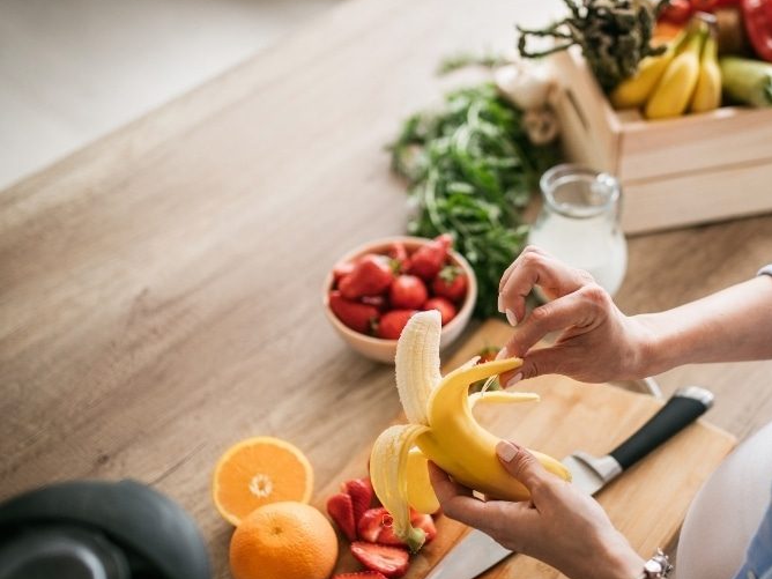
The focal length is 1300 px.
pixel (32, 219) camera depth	130.5 cm
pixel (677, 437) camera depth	108.3 cm
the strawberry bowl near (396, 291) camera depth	116.0 cm
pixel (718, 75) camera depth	124.6 cm
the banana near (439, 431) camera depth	94.1 cm
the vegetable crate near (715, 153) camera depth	126.4 cm
